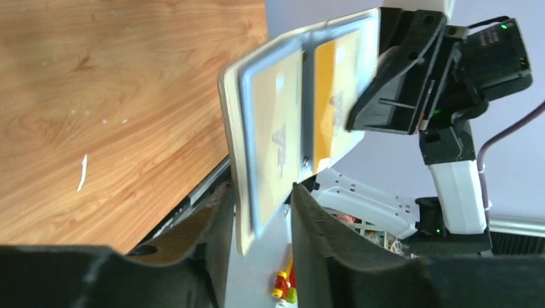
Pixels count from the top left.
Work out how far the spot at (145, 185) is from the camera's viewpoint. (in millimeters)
Its depth is about 368 millimeters.
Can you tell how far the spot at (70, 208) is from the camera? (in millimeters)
It's roughly 278 millimeters from the lens.
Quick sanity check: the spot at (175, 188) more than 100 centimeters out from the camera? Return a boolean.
False
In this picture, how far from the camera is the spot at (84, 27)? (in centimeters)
Depth: 28.2 centimeters.
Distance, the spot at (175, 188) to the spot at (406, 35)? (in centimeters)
~32.6 centimeters
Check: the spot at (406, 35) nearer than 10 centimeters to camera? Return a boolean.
False
